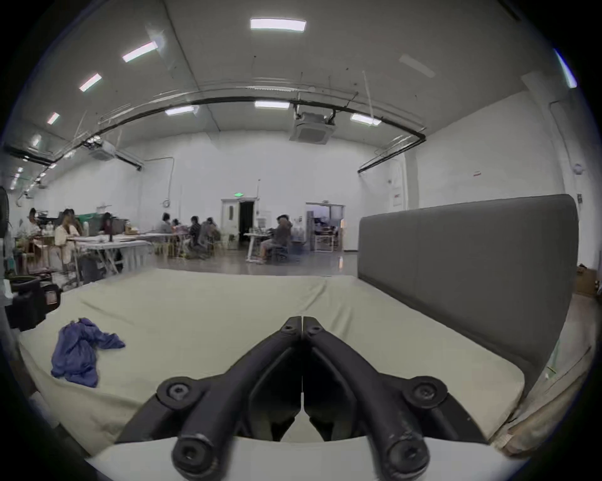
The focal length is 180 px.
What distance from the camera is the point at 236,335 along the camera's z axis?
53.6 cm

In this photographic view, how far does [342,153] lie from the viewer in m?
7.446

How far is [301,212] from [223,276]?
6269 millimetres

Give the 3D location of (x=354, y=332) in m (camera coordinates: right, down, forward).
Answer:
(0.198, 0.341, 0.589)

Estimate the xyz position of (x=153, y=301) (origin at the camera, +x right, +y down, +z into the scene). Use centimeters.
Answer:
(-73.7, 30.3, 65.7)

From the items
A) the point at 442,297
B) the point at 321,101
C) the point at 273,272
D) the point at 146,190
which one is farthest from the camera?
the point at 146,190

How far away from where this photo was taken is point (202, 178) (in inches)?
258.00

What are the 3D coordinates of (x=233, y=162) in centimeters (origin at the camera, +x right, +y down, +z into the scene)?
(-284.1, -331.8, 674.8)

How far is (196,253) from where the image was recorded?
4.409 meters

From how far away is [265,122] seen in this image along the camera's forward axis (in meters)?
6.215

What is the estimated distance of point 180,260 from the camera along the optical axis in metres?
4.031

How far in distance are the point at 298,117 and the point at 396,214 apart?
376.5 cm

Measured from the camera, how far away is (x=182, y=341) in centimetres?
43.9

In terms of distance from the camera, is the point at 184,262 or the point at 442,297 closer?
the point at 442,297

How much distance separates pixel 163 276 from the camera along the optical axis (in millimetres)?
1075

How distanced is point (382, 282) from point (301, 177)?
6.886 m

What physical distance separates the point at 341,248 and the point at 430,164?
553.4cm

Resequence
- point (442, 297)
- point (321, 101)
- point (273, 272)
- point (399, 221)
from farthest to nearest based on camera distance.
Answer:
point (321, 101), point (273, 272), point (399, 221), point (442, 297)

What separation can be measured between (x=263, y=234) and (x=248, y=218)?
3.141 metres

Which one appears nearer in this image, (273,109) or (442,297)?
(442,297)

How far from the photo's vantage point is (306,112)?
3423mm

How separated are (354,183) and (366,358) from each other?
808.4 cm

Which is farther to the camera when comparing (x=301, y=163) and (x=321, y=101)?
(x=301, y=163)
